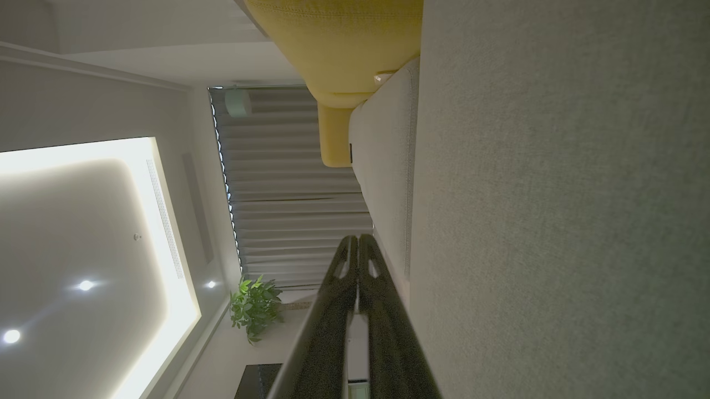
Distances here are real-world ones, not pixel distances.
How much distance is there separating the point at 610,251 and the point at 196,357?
3860 mm

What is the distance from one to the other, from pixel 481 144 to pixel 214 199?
163.22 inches

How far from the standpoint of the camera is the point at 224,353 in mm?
3176

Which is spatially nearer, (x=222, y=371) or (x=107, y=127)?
(x=107, y=127)

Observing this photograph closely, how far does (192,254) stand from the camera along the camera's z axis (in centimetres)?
340.1

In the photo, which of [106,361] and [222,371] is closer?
[106,361]

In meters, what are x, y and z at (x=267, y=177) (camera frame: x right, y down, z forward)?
(-1.217, -0.615, 3.762)

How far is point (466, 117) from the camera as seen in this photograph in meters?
0.231

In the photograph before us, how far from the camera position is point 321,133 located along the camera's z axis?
2839 millimetres

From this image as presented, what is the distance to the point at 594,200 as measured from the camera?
12.3 cm

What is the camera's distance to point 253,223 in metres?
3.965

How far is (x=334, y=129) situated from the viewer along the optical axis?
2777mm

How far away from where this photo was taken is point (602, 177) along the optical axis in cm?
11.9

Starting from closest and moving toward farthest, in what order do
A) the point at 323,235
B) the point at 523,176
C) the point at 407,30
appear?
the point at 523,176, the point at 407,30, the point at 323,235

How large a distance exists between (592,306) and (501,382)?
10.3 centimetres

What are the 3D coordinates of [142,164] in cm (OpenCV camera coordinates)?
(-209.6, -55.9, 263.9)

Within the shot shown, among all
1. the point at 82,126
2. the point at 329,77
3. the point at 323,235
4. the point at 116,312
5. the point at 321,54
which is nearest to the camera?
the point at 321,54

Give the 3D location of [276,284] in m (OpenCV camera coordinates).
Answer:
(-1.245, 0.992, 4.305)

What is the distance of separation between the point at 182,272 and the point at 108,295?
892mm

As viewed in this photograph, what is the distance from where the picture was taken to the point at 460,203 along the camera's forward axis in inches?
9.70

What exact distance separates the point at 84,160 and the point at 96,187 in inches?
8.78

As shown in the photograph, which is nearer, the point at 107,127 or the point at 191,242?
the point at 107,127

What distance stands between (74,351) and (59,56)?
201.1cm
